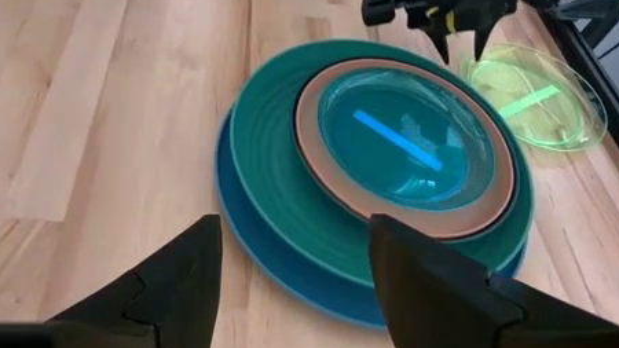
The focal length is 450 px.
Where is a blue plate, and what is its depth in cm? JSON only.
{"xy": [337, 296], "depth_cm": 30.0}
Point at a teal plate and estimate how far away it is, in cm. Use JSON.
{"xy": [315, 226], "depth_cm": 31.4}
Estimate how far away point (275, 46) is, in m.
0.472
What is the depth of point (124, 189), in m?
0.349
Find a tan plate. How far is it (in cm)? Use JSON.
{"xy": [453, 224], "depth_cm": 32.2}
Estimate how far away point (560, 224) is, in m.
0.388
